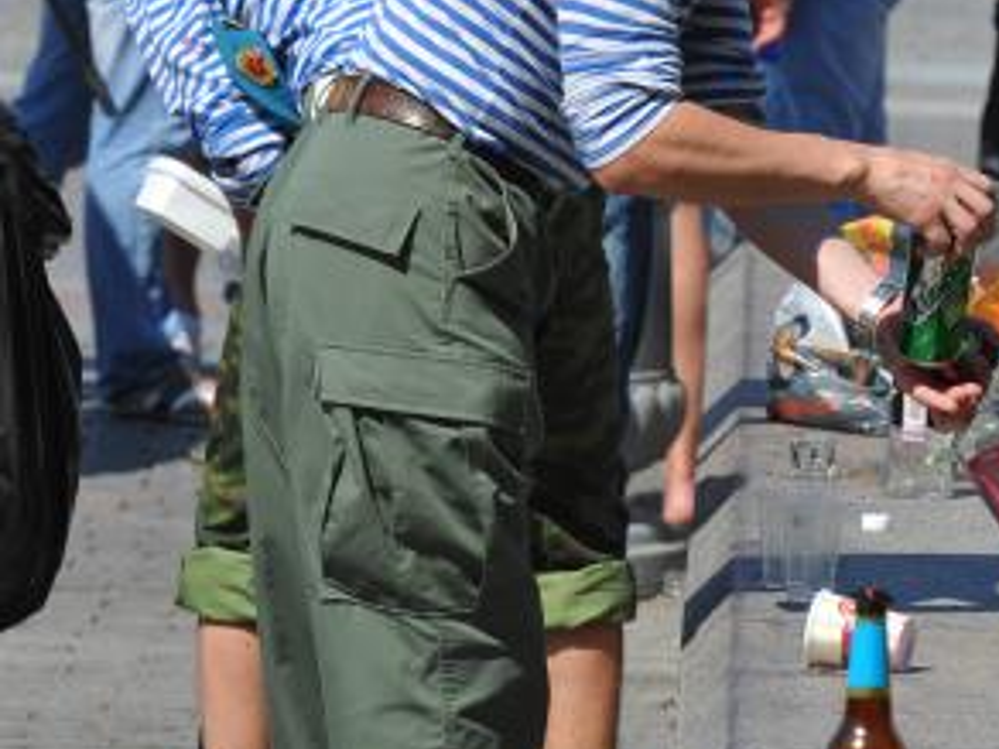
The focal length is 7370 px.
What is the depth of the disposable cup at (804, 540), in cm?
1048.4
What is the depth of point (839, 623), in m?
9.668
